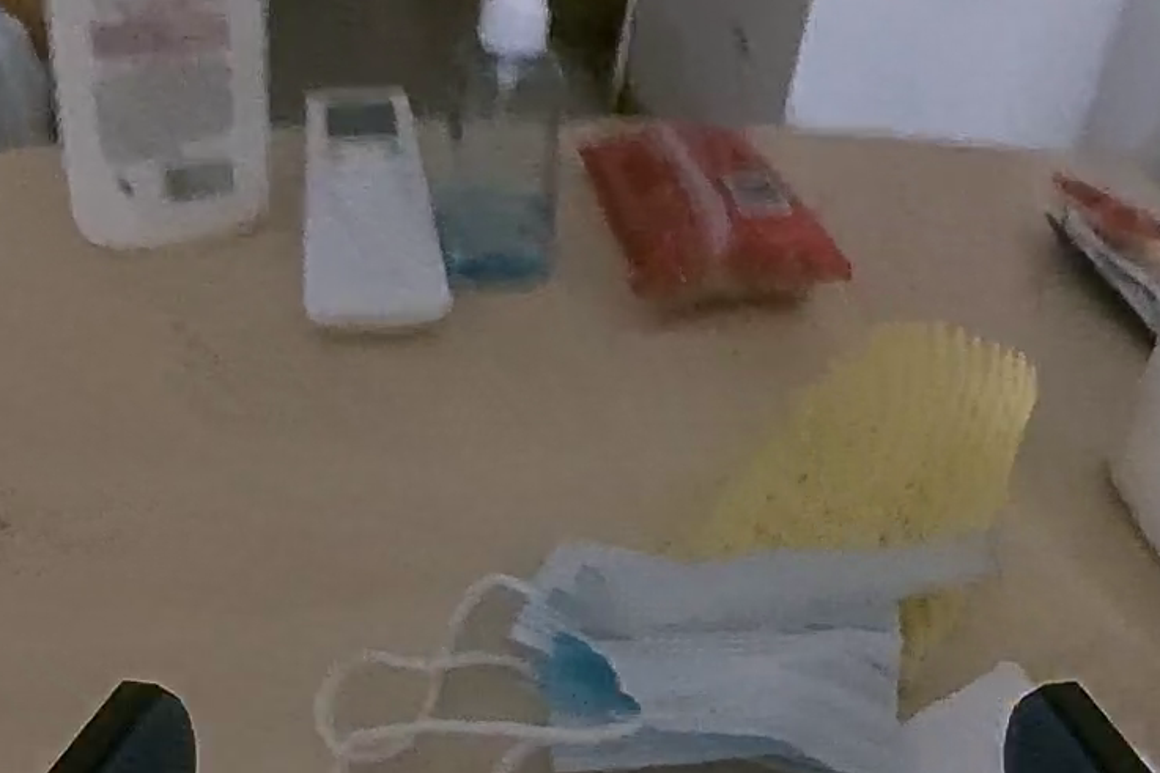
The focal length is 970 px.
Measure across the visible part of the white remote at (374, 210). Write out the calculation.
True size ≈ 4.8 cm
Edges: (306, 210), (433, 210)
Size in the image = 433 − 306 = 127 px
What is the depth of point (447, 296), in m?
0.318
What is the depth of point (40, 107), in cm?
129.9
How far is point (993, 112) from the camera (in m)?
1.764
